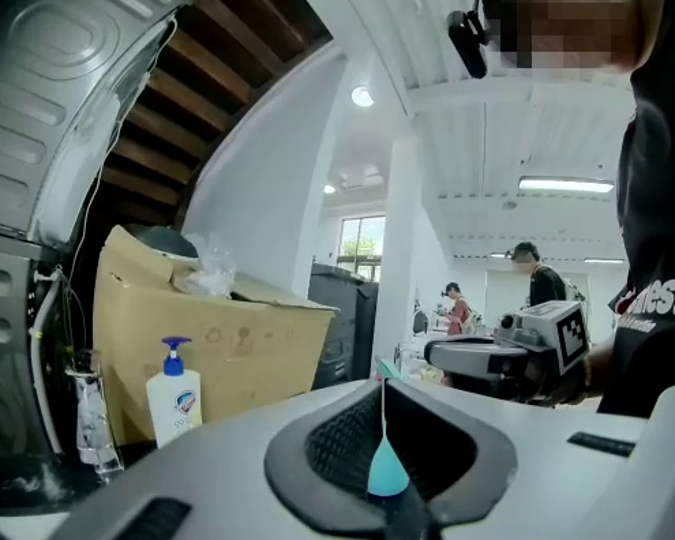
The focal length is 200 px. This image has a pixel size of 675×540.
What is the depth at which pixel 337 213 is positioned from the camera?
3.725 meters

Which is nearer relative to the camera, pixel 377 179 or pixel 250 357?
pixel 250 357

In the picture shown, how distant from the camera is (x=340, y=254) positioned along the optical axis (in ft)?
12.611

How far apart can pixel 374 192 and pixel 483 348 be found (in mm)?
3185

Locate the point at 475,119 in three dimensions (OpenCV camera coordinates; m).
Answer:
(1.247, -1.498, 1.460)

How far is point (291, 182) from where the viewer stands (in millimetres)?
988

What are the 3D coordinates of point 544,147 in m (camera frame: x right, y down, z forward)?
(2.123, -1.385, 1.343)

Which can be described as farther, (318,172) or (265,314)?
(318,172)

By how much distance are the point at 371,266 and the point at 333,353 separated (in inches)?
97.21

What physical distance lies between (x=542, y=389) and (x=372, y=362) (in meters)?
1.470

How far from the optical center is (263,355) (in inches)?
17.67

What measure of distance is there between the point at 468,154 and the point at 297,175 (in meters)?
2.177

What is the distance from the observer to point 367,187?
3.018 meters

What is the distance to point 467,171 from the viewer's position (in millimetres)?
2251

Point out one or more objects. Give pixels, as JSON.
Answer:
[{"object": "spray bottle", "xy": [176, 402]}]

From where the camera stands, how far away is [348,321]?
4.498 ft

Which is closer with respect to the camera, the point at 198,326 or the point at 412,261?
the point at 198,326

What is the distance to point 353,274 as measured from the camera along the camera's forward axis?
139.2 centimetres
